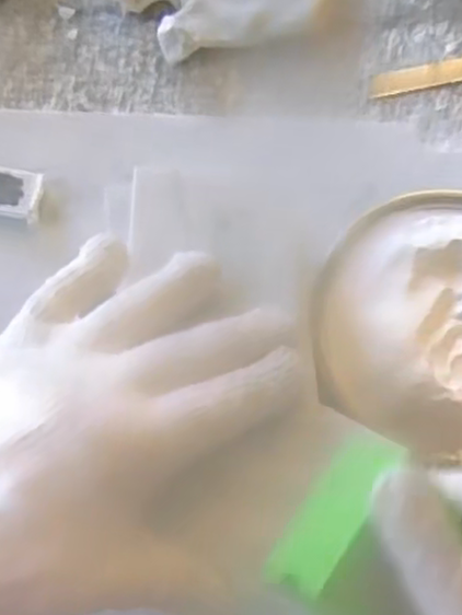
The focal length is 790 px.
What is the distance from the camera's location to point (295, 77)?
0.518 m

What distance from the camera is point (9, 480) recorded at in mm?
261

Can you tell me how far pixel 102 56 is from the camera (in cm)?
52.6

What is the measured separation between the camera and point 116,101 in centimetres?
51.6

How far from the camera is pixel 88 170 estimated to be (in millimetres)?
489

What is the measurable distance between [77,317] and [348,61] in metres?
0.301

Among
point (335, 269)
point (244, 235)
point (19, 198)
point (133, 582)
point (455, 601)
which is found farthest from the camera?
point (19, 198)

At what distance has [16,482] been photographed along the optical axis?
26.1 centimetres

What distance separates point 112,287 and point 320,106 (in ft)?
0.813

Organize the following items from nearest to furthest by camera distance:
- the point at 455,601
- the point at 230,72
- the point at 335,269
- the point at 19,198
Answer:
the point at 455,601 < the point at 335,269 < the point at 19,198 < the point at 230,72

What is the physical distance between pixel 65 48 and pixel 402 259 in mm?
274

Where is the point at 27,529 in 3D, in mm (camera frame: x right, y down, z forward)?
(-66, 72, 259)

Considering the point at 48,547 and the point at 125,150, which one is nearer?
the point at 48,547

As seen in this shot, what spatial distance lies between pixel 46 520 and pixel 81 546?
0.051ft

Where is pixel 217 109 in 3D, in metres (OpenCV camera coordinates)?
(-0.009, -0.131, 0.516)

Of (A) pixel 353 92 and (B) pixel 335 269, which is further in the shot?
(A) pixel 353 92

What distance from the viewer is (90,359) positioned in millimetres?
295

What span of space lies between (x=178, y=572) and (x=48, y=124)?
32.1 centimetres

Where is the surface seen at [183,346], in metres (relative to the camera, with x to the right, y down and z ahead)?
(-0.019, 0.015, 0.307)

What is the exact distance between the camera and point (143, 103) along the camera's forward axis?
51.6 centimetres

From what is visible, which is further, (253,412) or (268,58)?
(268,58)

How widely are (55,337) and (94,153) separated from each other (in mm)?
221

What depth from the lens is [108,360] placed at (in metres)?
0.296
